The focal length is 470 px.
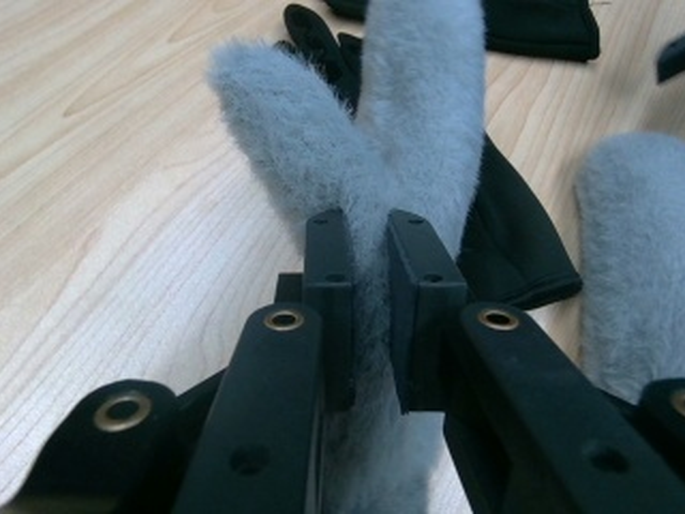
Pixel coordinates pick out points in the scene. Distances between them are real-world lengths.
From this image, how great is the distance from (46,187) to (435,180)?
18.4 centimetres

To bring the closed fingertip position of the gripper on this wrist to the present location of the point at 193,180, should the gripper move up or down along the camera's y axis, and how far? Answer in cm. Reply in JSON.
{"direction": "up", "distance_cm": 3.3}

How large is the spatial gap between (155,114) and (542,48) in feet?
0.792

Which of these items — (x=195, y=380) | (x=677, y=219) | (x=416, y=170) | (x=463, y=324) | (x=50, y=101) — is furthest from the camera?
(x=50, y=101)

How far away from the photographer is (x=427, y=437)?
10.5 centimetres

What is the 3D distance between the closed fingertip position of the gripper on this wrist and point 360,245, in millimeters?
11

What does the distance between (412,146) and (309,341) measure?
0.092m

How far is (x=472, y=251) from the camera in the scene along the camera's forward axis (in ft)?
0.696

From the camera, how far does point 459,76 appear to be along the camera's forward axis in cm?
16.2

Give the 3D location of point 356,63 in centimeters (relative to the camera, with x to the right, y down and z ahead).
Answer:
(0.8, -11.0, 26.3)

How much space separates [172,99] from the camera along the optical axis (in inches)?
9.89

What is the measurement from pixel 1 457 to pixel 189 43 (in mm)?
229

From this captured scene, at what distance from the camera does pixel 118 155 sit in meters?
0.229

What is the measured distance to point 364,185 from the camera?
0.425ft

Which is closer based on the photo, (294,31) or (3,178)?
(3,178)

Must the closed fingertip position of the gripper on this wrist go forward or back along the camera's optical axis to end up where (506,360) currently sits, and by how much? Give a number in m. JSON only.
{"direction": "back", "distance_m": 0.042}

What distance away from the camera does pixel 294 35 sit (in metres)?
0.273

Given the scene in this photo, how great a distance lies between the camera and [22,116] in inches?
9.17

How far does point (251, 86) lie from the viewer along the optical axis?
5.12 inches

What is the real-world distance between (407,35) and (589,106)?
0.187 m

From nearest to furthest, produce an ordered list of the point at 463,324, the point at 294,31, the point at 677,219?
1. the point at 463,324
2. the point at 677,219
3. the point at 294,31

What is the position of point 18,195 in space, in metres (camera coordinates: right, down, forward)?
(-0.151, -0.028, 0.212)

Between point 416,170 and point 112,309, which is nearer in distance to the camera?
point 416,170

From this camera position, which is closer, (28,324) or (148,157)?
(28,324)

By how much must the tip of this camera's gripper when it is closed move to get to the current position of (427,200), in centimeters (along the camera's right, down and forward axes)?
(2.2, -1.2, 3.0)

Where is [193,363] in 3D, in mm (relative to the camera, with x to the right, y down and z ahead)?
(-60, 43, 187)

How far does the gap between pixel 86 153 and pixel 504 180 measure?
8.22 inches
